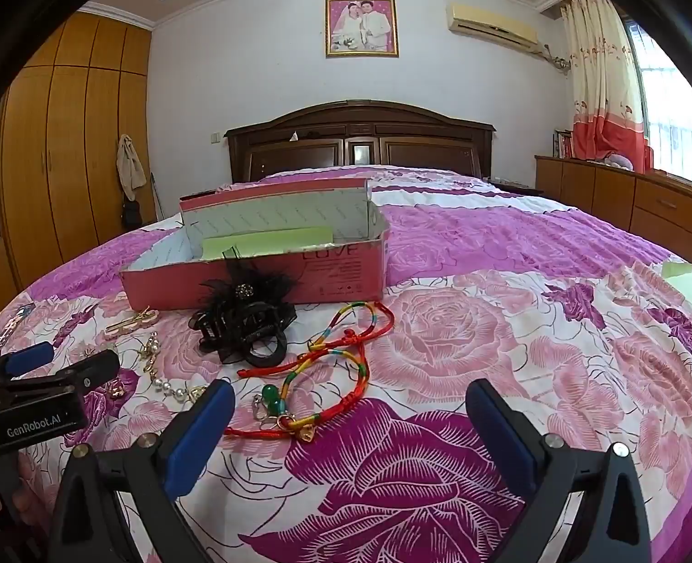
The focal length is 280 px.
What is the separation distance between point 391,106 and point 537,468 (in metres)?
2.18

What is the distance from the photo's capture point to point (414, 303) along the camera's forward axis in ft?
0.72

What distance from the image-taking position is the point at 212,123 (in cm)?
184.4

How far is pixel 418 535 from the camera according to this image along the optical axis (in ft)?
0.23

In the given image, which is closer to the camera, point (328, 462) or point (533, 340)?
point (328, 462)

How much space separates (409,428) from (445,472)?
28 mm

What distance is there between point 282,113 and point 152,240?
174.5 cm

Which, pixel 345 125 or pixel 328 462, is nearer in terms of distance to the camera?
pixel 328 462

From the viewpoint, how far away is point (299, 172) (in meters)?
1.63

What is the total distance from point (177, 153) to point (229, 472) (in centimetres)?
261.1

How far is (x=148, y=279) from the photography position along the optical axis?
0.22 meters

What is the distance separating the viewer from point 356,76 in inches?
66.95

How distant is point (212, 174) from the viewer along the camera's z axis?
202.4cm

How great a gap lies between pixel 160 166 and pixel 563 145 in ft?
11.46

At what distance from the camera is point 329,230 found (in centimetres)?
37.1

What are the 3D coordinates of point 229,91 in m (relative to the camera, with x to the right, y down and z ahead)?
(-0.923, -1.545, 1.735)

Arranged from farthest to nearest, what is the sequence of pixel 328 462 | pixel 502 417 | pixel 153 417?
1. pixel 153 417
2. pixel 328 462
3. pixel 502 417

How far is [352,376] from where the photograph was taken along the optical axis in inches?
5.95

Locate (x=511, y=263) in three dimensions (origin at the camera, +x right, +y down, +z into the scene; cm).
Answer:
(19.1, -2.4, 28.5)

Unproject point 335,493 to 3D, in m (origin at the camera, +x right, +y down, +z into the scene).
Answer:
(-0.004, 0.082, 0.086)

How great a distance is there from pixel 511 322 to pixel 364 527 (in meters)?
0.17

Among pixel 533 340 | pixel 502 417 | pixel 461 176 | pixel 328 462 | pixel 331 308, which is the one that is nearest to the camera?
pixel 502 417
